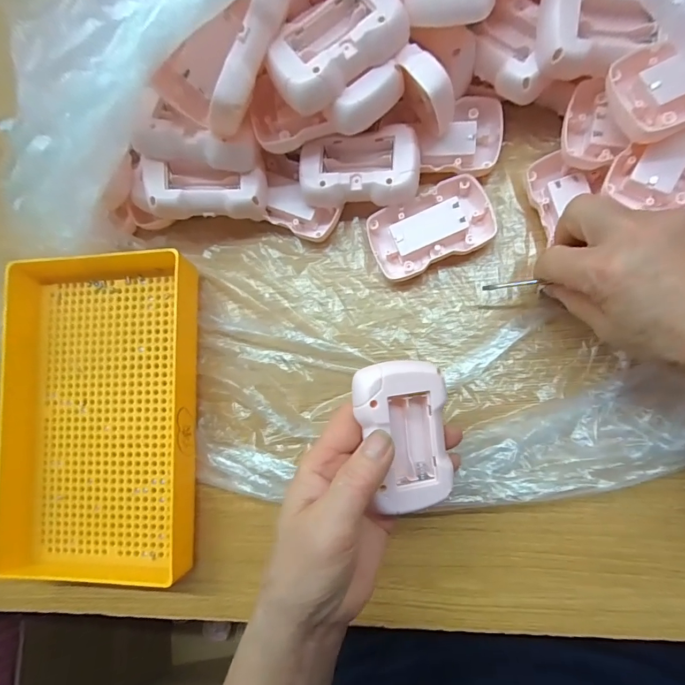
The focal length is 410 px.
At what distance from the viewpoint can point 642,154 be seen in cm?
26.9

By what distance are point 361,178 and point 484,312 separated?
5.16 inches

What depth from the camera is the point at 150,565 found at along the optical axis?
307mm

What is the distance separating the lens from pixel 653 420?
260mm

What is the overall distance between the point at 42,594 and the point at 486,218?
1.527 ft

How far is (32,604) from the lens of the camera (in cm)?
33.2

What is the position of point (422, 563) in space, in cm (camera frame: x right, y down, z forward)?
(5.9, 16.4, 28.4)

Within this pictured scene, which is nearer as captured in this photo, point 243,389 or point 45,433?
point 243,389

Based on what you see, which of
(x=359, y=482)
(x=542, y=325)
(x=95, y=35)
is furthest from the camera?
(x=542, y=325)

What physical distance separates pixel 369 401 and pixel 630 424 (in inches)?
7.29

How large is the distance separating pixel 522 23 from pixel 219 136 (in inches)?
8.51

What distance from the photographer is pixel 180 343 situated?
12.30 inches

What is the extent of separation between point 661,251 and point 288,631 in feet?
0.90

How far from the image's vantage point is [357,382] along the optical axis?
0.23 m

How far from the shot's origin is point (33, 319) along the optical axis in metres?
0.37

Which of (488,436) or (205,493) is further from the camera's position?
(205,493)

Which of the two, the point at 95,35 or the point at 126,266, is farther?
the point at 126,266

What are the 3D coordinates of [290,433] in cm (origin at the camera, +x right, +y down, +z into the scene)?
(-3.9, 7.1, 30.7)

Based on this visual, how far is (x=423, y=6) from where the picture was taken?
0.28m

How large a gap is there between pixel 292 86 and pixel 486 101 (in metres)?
0.15

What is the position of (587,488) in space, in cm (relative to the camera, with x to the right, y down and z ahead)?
(16.1, 9.7, 25.6)

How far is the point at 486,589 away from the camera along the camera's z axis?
0.27 m

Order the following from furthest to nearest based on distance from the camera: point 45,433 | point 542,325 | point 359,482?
point 45,433
point 542,325
point 359,482
